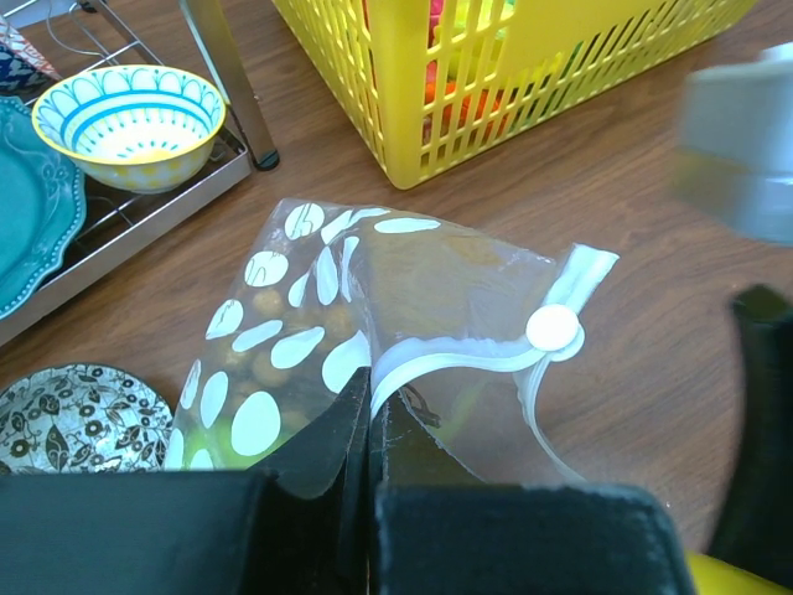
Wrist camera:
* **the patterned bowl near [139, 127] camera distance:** 0.38 metres
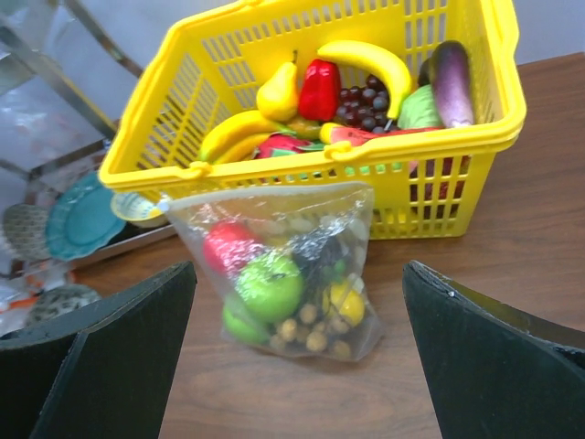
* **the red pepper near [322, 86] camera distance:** 0.55 metres
